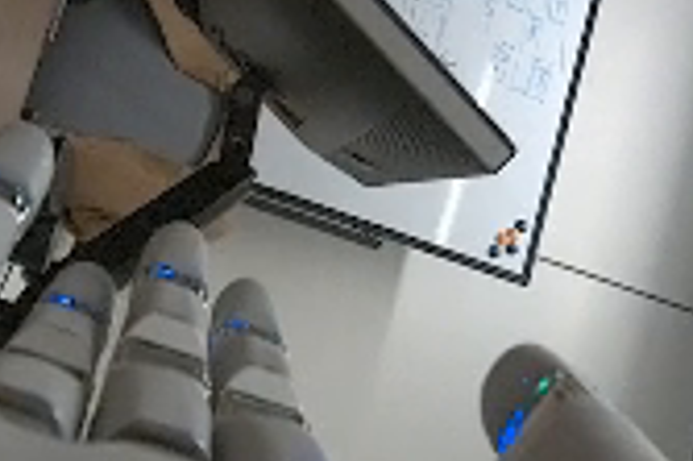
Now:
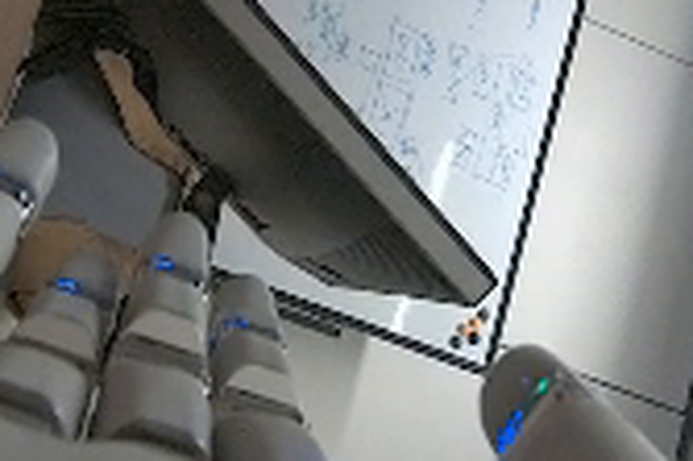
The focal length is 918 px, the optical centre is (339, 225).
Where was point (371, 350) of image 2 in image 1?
[410, 263]
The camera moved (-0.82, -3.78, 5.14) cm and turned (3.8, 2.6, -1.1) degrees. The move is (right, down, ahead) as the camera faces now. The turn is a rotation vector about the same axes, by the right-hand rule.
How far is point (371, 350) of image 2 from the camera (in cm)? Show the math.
Same point in image 1: (410, 263)
Lens distortion: small, but non-square pixels can throw off triangulation
Estimated depth ≈ 227.2 cm
